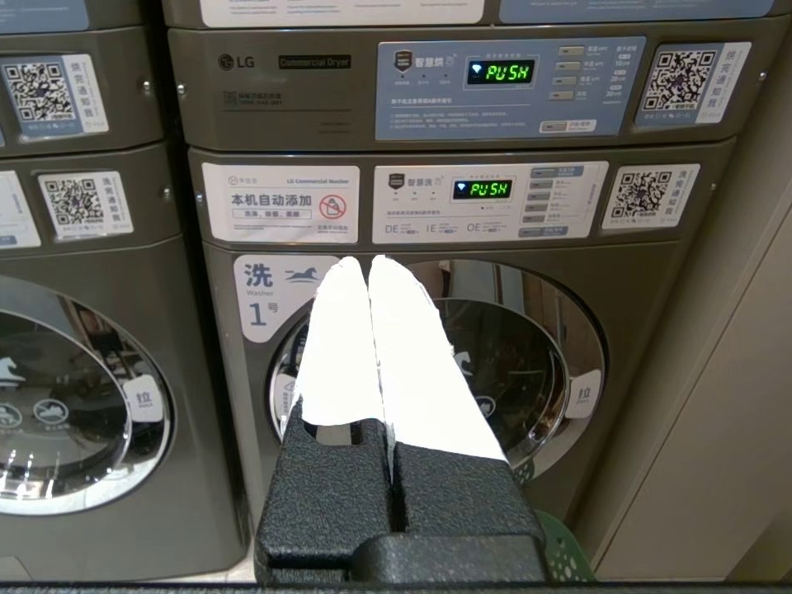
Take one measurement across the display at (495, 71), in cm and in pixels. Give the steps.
Actual size ≈ 6.7 cm
Edge pixels: (468, 72), (533, 71)
Size in pixels = √((533 - 468)² + (72 - 71)²) = 65 px
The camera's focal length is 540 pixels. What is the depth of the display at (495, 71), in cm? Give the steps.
Depth = focal length · actual size / size in pixels = 540 · 6.7 / 65 = 55.7 cm
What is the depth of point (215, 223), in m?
0.669
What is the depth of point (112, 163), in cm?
63.2
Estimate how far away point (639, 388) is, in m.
0.902
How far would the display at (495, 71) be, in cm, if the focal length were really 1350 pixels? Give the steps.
Depth = focal length · actual size / size in pixels = 1350 · 6.7 / 65 = 139.2 cm
